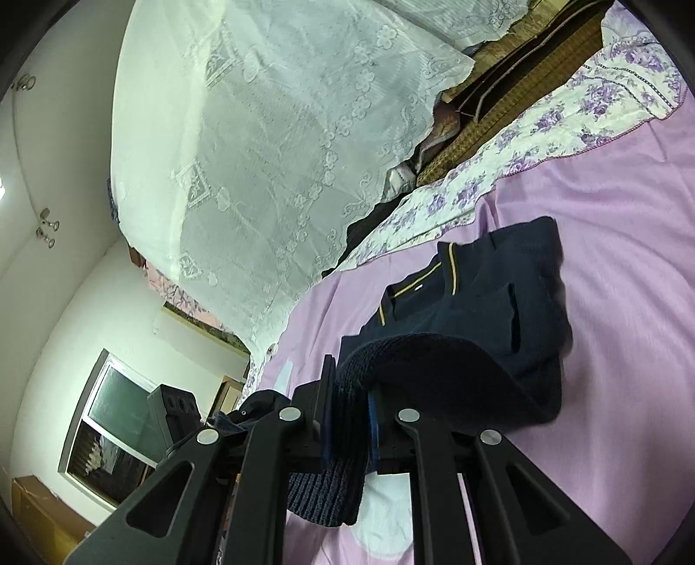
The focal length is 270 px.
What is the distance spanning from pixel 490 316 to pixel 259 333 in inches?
44.67

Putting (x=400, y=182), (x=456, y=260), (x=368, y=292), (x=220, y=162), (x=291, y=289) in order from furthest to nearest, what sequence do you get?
1. (x=291, y=289)
2. (x=220, y=162)
3. (x=400, y=182)
4. (x=368, y=292)
5. (x=456, y=260)

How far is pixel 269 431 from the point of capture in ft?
0.224

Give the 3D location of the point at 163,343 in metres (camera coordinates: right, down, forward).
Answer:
(-1.414, 0.366, 1.667)

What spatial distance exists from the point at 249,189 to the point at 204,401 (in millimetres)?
1674

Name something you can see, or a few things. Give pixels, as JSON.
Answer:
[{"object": "window", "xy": [117, 430]}]

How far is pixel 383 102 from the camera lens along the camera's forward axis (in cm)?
42.1

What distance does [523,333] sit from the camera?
0.587 feet

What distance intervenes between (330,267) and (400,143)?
49.3cm

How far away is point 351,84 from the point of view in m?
0.406

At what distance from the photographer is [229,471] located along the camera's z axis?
0.061 meters

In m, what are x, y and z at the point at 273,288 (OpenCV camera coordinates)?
(-0.303, -0.027, 1.040)

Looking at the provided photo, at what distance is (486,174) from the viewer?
0.964ft

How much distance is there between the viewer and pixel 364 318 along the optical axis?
469 mm

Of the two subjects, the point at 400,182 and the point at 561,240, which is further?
the point at 400,182

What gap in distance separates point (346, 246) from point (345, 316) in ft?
1.041

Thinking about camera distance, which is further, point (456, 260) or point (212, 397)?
point (212, 397)

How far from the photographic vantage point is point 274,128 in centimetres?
55.1
